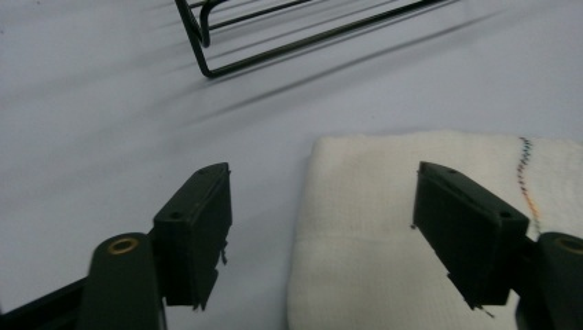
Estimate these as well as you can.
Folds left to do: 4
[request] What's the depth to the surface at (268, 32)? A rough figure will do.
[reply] around 186 mm
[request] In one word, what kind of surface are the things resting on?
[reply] Table
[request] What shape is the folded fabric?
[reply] Roughly rectangular
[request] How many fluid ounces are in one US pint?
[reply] There are 16 US fluid ounces in one US pint.
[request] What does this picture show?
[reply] A folded cream cloth with a line of colored stitching lies on a pale surface between two black gripper fingers, with part of a black wire rack at the top.
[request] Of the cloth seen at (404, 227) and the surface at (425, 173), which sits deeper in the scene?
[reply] the cloth seen at (404, 227)
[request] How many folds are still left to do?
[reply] 4 folds
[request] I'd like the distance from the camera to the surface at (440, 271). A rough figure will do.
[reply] around 121 mm
